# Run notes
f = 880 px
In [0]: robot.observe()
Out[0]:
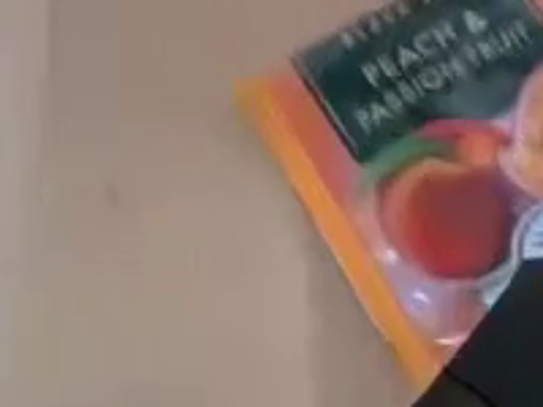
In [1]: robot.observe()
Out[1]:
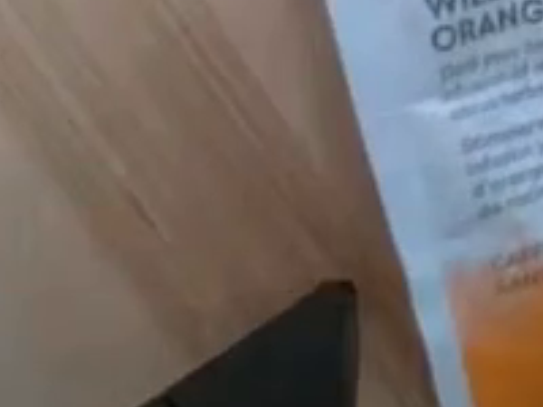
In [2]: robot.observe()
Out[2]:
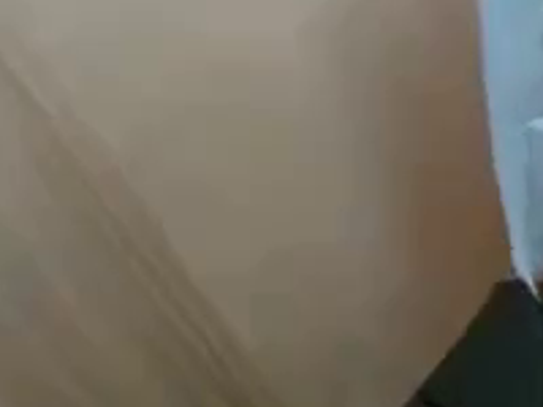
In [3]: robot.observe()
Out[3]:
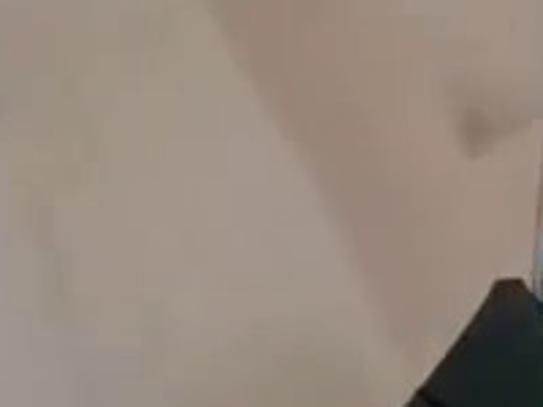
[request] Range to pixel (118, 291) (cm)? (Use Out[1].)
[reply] about 10.8 cm
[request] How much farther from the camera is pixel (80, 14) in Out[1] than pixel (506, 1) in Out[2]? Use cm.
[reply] 2.0 cm
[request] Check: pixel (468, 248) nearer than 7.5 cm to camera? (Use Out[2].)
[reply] no
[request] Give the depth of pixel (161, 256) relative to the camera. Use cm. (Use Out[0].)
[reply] about 15.8 cm
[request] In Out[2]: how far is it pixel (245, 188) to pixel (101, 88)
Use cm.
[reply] about 2.0 cm
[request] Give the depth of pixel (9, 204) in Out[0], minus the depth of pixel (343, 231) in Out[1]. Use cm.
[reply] 6.0 cm
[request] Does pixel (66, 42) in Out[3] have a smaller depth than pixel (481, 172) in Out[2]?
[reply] no
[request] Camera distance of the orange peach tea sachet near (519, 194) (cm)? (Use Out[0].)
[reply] about 14.1 cm
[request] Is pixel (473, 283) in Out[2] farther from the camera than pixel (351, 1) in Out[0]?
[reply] no
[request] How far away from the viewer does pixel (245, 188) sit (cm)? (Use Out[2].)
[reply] about 11.1 cm
